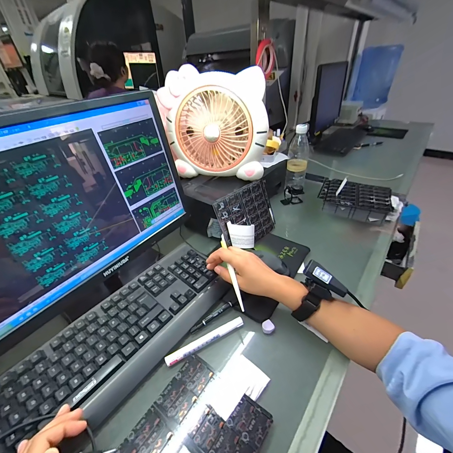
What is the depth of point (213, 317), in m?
0.42
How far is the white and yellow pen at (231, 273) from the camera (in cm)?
41.3
